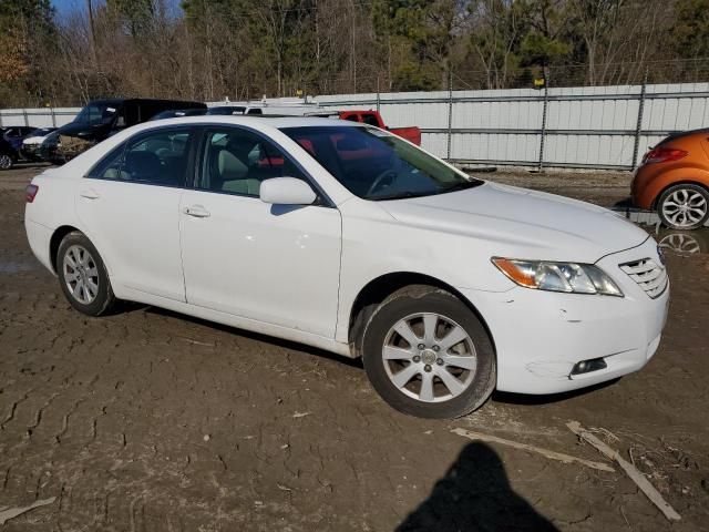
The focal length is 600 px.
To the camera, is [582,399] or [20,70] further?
[20,70]

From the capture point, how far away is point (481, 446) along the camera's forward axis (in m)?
3.07

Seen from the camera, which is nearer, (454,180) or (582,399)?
(582,399)

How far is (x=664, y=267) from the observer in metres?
3.47

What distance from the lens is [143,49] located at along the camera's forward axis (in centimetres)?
4141

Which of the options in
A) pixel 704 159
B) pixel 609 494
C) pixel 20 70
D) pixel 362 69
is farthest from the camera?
pixel 20 70

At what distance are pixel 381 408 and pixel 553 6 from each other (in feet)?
83.5

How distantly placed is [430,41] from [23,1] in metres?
33.5

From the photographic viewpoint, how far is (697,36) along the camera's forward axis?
23391mm

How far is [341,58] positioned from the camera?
3612cm

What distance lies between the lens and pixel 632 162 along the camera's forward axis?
1653 centimetres

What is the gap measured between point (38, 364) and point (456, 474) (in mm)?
2915

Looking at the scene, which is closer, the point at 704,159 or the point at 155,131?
the point at 155,131

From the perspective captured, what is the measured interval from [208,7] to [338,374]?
3954cm

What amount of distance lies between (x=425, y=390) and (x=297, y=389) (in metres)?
0.85

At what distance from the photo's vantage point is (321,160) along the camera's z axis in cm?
371

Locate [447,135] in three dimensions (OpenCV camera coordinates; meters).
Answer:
(2.95, -4.16, 19.17)

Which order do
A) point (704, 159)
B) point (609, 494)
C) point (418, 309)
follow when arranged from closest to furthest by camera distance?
point (609, 494) < point (418, 309) < point (704, 159)

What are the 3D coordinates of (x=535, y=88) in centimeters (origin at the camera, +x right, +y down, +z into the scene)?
(534, -524, 1769)

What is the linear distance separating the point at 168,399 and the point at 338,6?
36.9 meters

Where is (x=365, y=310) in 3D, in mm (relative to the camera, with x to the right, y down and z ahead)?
(62, 263, 3514)

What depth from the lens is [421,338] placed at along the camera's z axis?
10.8 ft

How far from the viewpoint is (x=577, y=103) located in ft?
55.9
